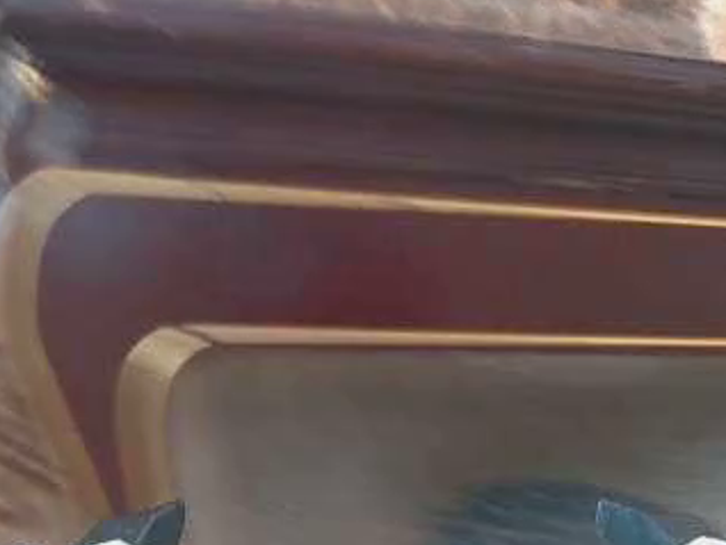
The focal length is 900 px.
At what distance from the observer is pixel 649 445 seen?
1172 millimetres

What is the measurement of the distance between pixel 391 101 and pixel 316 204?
0.248ft

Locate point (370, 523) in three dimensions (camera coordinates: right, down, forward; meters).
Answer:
(0.008, 0.262, 0.928)

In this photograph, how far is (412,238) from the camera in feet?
1.867

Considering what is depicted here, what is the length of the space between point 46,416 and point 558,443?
0.753m

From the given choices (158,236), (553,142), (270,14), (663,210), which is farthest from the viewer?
(663,210)

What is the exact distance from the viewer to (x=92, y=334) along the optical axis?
0.537 m

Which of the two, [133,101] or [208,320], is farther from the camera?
[208,320]

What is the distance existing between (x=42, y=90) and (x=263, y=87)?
0.120m

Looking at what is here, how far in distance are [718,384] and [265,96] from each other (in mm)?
1104

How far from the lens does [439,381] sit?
1262 millimetres

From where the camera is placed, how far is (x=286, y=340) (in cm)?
57.2

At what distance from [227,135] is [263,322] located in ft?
0.404

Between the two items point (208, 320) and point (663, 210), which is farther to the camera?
point (663, 210)

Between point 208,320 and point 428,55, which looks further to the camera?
point 208,320

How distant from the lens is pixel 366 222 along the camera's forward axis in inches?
21.89

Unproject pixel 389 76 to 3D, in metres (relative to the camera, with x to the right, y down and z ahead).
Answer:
(0.014, -0.108, 0.502)

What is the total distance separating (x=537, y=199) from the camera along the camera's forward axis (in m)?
0.581

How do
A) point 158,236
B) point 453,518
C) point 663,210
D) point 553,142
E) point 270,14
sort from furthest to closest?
1. point 453,518
2. point 663,210
3. point 553,142
4. point 158,236
5. point 270,14

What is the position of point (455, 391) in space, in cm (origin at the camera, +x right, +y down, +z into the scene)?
(12.8, 16.5, 124.5)

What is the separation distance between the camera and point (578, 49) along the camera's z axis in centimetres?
51.7

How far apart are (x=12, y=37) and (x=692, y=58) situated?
380mm

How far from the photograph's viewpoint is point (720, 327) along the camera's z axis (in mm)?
668
